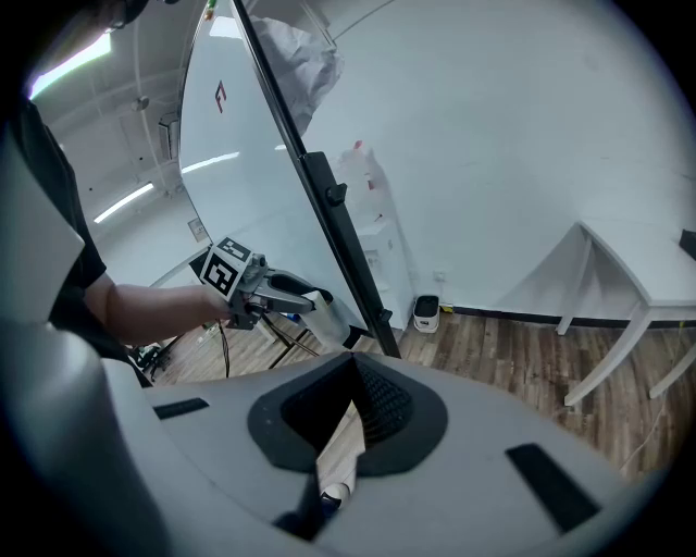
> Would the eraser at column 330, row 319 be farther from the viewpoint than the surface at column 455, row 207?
No
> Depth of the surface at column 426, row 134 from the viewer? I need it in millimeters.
The surface at column 426, row 134 sits about 673 millimeters away.
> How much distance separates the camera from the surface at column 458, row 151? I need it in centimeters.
It's roughly 64.4 centimeters from the lens.
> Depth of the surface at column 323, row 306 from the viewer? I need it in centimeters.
That's 29.6 centimeters.
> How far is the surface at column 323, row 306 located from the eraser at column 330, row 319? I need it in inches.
1.3 inches
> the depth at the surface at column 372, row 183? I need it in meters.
Roughly 1.012 meters from the viewpoint.
